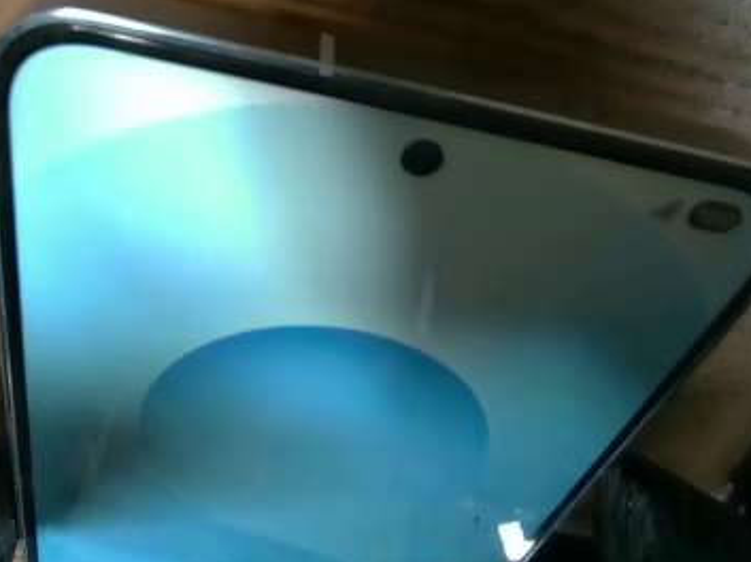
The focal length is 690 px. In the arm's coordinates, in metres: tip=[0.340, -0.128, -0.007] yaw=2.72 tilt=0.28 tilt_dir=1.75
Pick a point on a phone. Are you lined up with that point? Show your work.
Phone: at (373, 284)
Spot straight below the gripper: (313, 484)
Error right in the image: about 0.006 m
Error up in the image: about 0.037 m
Image right, in the arm's axes = (cos(yaw), sin(yaw)) = (cos(2.72), sin(2.72)) = (-0.912, 0.409)
Image up, in the arm's axes = (-sin(yaw), cos(yaw)) = (-0.409, -0.912)
Move = error right * image right + error up * image up = 0.006 * (-0.912, 0.409) + 0.037 * (-0.409, -0.912) = (-0.021, -0.031) m
Goal = tip + move = (0.340, -0.128) + (-0.021, -0.031) = (0.319, -0.159) m
Length of the move = sqrt((-0.021)^2 + (-0.031)^2) = 0.037 m
Lined up (within 0.02 m)? 0.037 >= 0.02, so no
